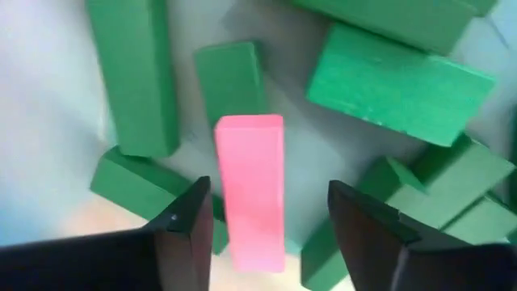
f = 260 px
Question: Considering the gripper fingers open to 4.6 centimetres, is the pink block at (248,133) narrow enough to fit between them? Reply YES or NO.
Answer: YES.

Question: To get the straighter green block at (460,170) over to the pink block at (248,133), would it have to go right or left in the image?
Answer: Left.

